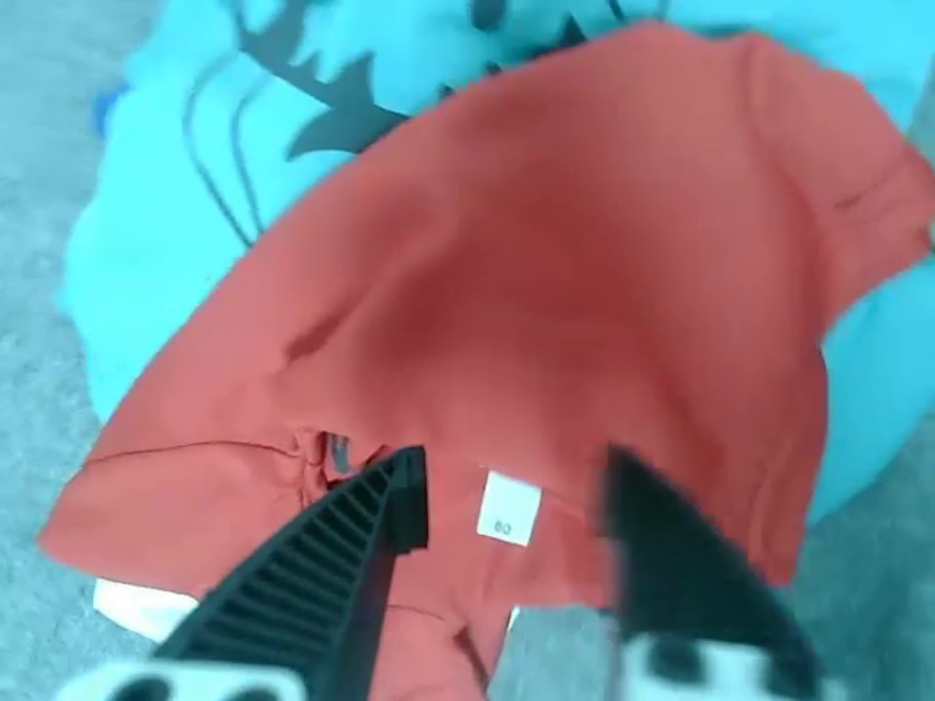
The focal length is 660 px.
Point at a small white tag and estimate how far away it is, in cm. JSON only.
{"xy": [507, 514], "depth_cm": 17.0}
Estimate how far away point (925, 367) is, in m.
0.207
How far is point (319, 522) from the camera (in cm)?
10.6
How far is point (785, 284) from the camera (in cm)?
17.8
